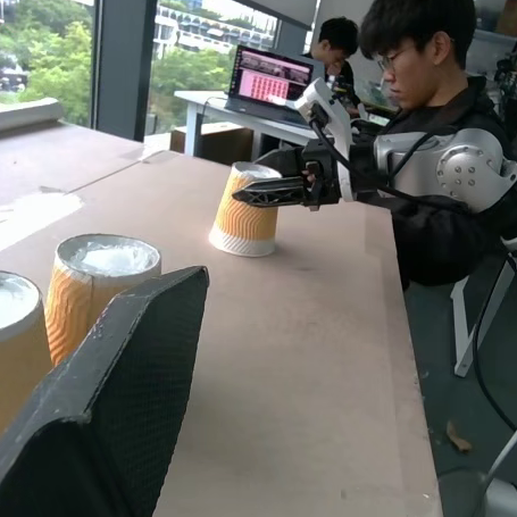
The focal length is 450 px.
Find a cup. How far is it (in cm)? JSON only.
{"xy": [243, 231], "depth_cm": 46.1}
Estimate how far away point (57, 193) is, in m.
0.488
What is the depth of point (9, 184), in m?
0.477
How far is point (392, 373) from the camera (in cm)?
35.0
